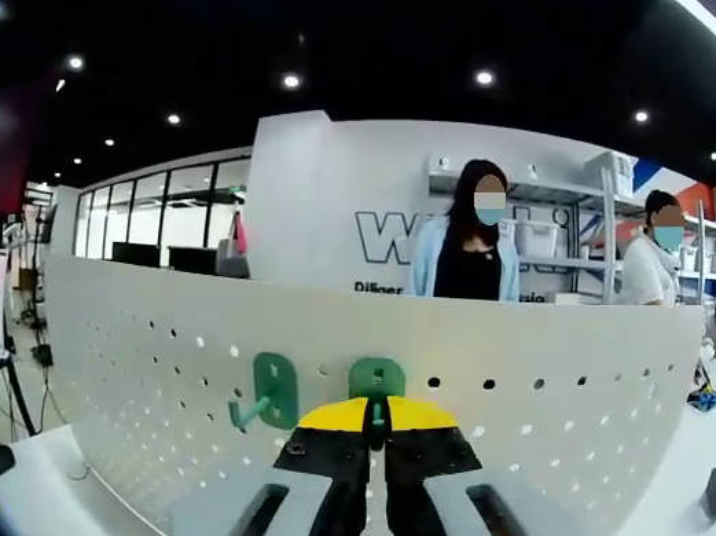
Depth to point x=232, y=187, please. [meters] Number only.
3.43

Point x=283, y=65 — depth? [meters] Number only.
2.23

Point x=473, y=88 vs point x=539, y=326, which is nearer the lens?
point x=539, y=326

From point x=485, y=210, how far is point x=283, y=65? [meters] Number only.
2.43

